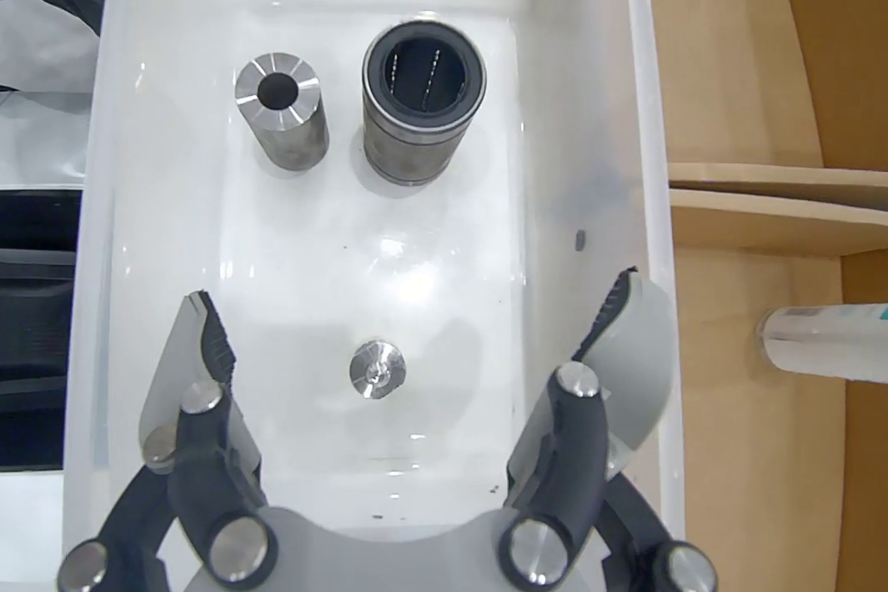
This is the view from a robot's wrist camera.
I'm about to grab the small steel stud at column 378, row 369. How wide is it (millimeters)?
25 mm
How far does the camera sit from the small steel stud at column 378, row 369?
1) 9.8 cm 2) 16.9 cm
2) 16.9 cm
